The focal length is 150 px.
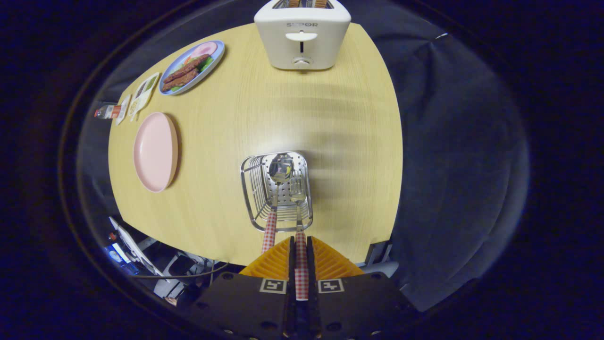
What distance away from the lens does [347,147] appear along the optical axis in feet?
0.886

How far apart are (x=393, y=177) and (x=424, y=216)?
48.7cm

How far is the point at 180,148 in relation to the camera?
0.810 ft

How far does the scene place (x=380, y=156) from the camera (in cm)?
27.6

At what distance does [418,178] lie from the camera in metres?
0.675

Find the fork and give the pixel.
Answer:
(299, 222)

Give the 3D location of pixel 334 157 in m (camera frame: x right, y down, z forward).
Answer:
(0.052, -0.031, 0.272)

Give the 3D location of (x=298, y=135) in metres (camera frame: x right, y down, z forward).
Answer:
(-0.014, -0.076, 0.262)

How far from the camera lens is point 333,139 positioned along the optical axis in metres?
0.266

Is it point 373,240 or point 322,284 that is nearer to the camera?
point 322,284

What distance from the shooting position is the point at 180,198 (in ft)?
0.871

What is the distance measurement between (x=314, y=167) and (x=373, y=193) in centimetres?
13.6

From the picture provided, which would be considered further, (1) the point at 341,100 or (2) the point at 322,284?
(1) the point at 341,100

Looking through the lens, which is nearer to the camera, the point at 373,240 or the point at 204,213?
the point at 204,213

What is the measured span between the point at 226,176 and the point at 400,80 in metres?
0.954

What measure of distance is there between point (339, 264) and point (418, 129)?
0.857 metres

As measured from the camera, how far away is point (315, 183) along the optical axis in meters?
0.278

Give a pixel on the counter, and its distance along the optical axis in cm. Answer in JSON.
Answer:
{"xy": [246, 123], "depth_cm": 25.2}

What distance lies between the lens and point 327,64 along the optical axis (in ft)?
0.680
